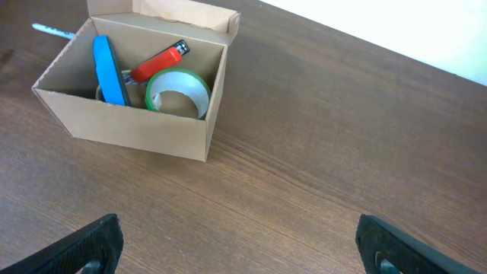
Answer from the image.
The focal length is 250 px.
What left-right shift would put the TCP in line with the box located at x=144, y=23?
Left by 14.3 cm.
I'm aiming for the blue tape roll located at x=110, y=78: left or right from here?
Left.
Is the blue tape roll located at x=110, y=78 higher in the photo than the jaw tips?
Yes.
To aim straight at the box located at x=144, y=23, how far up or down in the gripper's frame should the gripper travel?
Up by 7.1 cm.
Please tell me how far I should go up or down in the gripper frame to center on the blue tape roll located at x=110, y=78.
Up by 0.8 cm.
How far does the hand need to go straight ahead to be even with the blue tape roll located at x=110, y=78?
23.9 cm.
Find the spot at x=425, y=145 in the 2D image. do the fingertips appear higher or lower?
Lower.
